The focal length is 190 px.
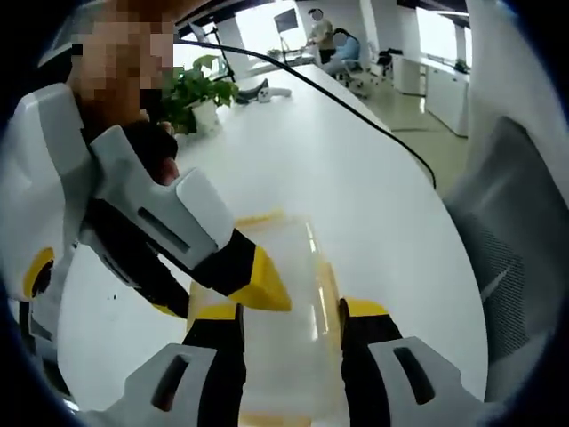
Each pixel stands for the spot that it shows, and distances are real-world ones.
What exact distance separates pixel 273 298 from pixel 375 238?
16.4 cm

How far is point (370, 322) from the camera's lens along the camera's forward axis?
0.240 ft

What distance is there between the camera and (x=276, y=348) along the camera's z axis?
15.6cm

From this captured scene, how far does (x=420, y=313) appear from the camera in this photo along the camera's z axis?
141 mm

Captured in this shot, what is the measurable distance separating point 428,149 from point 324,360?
2181 mm

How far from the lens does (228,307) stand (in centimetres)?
8.9

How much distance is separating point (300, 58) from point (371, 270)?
3.418m

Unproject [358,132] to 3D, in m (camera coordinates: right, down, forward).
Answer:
(0.152, -0.178, 0.367)

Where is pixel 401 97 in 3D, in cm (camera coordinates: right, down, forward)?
(202.5, -211.1, 246.8)

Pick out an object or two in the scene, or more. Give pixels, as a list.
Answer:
- clear container (286, 352)

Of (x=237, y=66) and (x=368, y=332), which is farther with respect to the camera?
(x=237, y=66)

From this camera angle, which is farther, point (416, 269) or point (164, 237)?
point (416, 269)

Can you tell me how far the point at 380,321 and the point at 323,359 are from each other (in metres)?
0.112

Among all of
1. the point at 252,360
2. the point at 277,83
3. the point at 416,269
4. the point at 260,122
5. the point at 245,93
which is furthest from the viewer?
the point at 277,83

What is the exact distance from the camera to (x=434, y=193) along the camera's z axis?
0.228 meters

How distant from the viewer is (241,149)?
420 mm

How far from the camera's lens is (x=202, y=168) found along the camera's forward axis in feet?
1.347

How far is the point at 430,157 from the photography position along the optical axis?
145.9 centimetres
